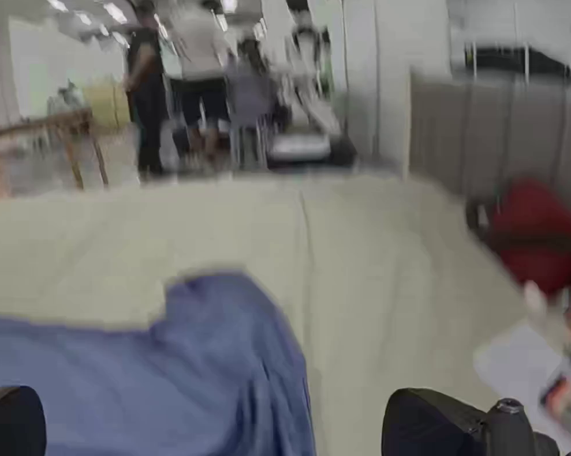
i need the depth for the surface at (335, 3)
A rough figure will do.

I'd say 362 cm.

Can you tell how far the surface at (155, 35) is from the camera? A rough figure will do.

Around 240 cm.

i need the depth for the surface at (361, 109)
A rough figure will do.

About 360 cm.

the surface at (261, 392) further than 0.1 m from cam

yes

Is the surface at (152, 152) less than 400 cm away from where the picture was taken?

yes

